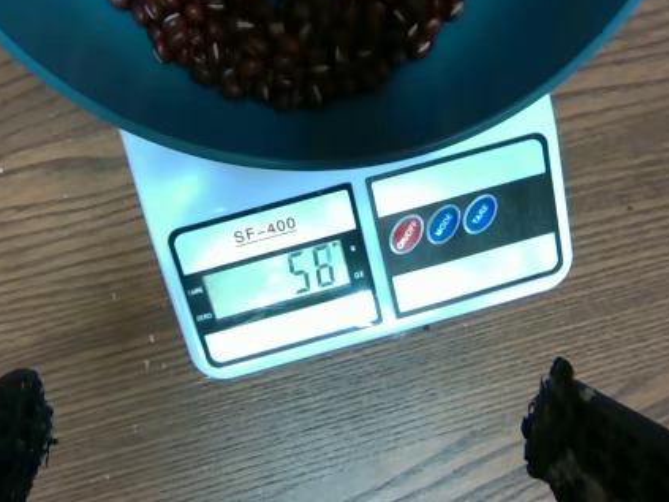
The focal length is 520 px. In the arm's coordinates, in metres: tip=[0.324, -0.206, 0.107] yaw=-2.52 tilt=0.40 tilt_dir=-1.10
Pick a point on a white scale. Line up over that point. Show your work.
White scale: at (318, 262)
Where the gripper would land: (281, 293)
Error right in the image ≈ 0.013 m
Error up in the image ≈ 0.011 m
Image right, in the arm's axes = (cos(yaw), sin(yaw)) = (cos(-2.52), sin(-2.52)) = (-0.813, -0.582)
Image up, in the arm's axes = (-sin(yaw), cos(yaw)) = (0.582, -0.813)
Move = error right × image right + error up × image up = 0.013 × (-0.813, -0.582) + 0.011 × (0.582, -0.813) = (-0.004, -0.017) m
Goal = tip + move = (0.324, -0.206) + (-0.004, -0.017) = (0.320, -0.223) m
Distance to move = √((-0.004)² + (-0.017)²) = 0.017 m
Already lined up (within 0.02 m)? 0.017 < 0.02, so yes
